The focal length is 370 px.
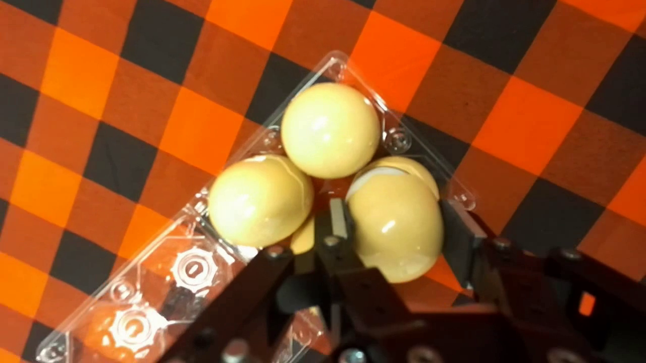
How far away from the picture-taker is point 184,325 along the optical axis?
0.249m

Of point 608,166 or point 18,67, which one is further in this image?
point 18,67

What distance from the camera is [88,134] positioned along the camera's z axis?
0.751 feet

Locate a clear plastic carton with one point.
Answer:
[151,297]

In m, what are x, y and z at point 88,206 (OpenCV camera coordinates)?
(-0.152, 0.016, 0.240)

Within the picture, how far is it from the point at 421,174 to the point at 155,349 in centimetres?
21.8

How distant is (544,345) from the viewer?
75mm

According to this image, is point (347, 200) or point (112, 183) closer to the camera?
point (347, 200)

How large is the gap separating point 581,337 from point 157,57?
227mm

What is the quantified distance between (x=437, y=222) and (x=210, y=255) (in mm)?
149

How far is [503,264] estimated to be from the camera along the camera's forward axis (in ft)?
0.372

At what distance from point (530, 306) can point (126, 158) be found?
0.741 feet

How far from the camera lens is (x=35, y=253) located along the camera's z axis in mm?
254

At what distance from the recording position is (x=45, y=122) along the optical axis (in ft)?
0.757

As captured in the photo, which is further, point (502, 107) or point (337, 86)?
point (502, 107)

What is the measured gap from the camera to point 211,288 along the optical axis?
9.45 inches

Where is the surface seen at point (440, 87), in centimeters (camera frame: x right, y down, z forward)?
(6.3, -5.1, 19.8)

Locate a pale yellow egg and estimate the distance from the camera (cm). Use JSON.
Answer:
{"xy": [399, 217], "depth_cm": 14.4}

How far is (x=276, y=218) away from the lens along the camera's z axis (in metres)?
0.161
